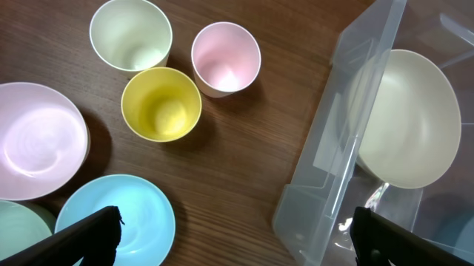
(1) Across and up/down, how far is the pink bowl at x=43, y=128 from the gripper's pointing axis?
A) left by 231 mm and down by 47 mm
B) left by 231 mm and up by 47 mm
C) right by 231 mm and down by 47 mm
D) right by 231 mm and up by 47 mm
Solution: A
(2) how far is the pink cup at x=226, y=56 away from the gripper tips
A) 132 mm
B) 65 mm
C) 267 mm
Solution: C
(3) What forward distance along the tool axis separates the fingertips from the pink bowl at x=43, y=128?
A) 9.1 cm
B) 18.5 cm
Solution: B
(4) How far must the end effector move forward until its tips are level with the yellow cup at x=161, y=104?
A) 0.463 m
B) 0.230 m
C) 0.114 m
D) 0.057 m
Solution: B
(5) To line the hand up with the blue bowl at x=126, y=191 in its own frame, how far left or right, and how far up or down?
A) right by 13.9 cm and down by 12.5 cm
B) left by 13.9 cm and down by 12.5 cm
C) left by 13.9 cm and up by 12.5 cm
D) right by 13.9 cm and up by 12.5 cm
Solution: B
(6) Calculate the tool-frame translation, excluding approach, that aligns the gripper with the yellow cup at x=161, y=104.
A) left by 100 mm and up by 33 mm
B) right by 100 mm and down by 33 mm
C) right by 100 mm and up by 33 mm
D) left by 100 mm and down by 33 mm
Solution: D
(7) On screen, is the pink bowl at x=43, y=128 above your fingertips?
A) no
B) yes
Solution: B
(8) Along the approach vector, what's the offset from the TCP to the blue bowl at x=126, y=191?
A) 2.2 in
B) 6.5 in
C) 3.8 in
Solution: B
